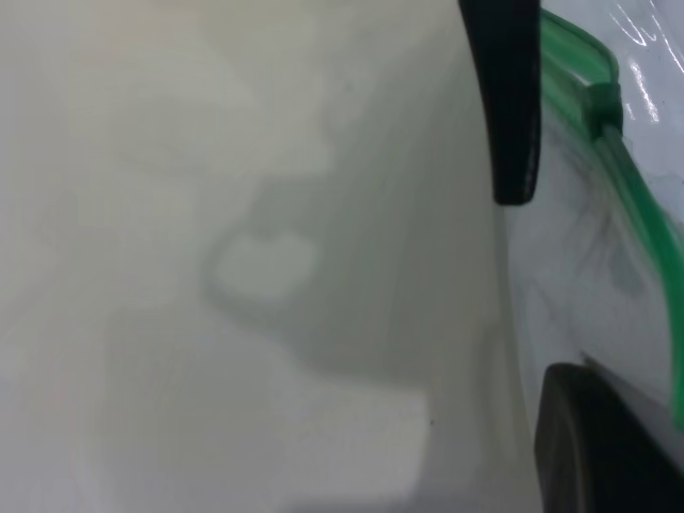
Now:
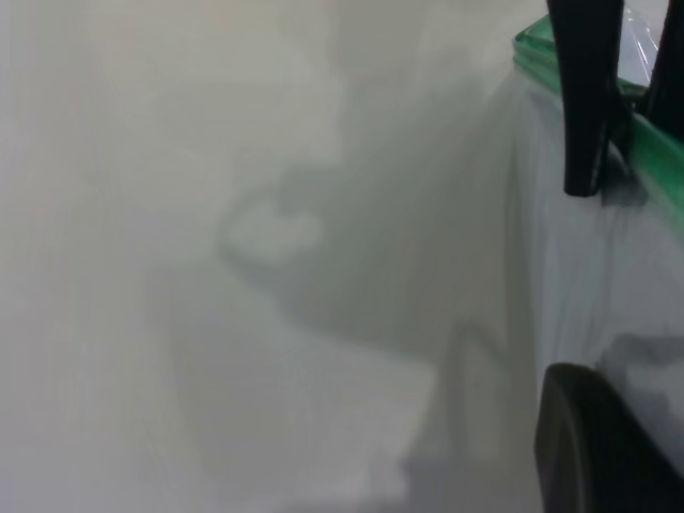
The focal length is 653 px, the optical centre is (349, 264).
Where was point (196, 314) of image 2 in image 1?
[78, 378]
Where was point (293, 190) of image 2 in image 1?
[186, 214]
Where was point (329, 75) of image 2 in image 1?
[218, 75]
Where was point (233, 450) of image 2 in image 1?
out of view
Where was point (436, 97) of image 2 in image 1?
[344, 89]
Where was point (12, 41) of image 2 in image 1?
out of view
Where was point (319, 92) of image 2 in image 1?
[207, 96]
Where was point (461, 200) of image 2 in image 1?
[384, 204]
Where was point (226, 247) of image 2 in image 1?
[110, 291]
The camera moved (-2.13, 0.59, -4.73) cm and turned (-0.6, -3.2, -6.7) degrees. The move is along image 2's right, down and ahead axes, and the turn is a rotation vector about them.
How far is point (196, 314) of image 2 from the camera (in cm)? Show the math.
Match in image 1: (78, 378)
Lens distortion: small
With the camera's turn undone = (78, 378) rotated by (0.6, 3.2, 6.7) degrees = (109, 339)
Parallax in x = 109 - 196 = -87 px
Pixels from centre = 109 - 349 = -240 px
Depth = (focal length * move right - pixels from centre * move ahead) / parallax = (653 * (-2.13) - (-240) * (-4.73)) / (-87) = (-1390.89 - 1135.2) / (-87) = -2526.09 / (-87) = 29.0 cm
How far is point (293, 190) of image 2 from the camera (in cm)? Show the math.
Match in image 1: (186, 214)
Lens distortion: small
With the camera's turn undone = (186, 214) rotated by (0.6, 3.2, 6.7) degrees = (231, 191)
Parallax in x = 231 - 293 = -62 px
Pixels from centre = 231 - 349 = -118 px
Depth = (focal length * move right - pixels from centre * move ahead) / parallax = (653 * (-2.13) - (-118) * (-4.73)) / (-62) = (-1390.89 - 558.14) / (-62) = -1949.03 / (-62) = 31.4 cm
